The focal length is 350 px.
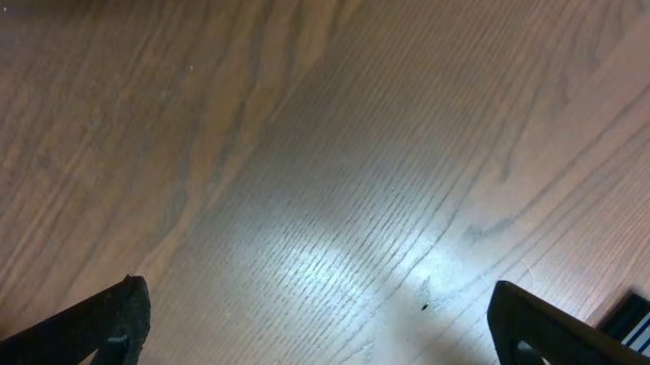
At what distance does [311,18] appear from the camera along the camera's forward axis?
22.2cm

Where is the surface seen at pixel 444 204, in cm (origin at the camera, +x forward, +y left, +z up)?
(27.7, -9.5, -1.8)

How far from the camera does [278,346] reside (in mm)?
281

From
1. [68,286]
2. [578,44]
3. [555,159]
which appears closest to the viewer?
[68,286]

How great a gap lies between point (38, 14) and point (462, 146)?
287mm

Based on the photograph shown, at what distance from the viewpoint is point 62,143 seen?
0.693 ft

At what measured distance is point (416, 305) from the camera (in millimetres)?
298

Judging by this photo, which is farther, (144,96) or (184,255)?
(184,255)

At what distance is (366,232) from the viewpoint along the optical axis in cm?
27.0

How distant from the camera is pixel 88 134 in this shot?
21.3cm

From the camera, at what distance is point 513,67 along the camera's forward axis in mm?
258

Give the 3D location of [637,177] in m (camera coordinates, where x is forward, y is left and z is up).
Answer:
(0.310, -0.278, 0.005)

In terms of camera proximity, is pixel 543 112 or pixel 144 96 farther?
pixel 543 112

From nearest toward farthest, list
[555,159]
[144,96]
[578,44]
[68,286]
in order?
1. [144,96]
2. [68,286]
3. [578,44]
4. [555,159]

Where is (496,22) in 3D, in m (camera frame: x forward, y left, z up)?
(0.247, -0.122, 0.114)

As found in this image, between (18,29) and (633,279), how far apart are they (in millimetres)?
534

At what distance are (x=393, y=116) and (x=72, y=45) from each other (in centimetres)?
20.7

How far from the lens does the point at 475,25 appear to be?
24.4 cm

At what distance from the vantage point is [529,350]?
0.083 m

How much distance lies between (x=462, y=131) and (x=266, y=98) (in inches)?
5.84

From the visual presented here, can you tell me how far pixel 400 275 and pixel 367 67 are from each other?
0.166 m

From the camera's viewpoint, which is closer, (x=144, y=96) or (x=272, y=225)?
(x=144, y=96)

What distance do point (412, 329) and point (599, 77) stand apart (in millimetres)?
257
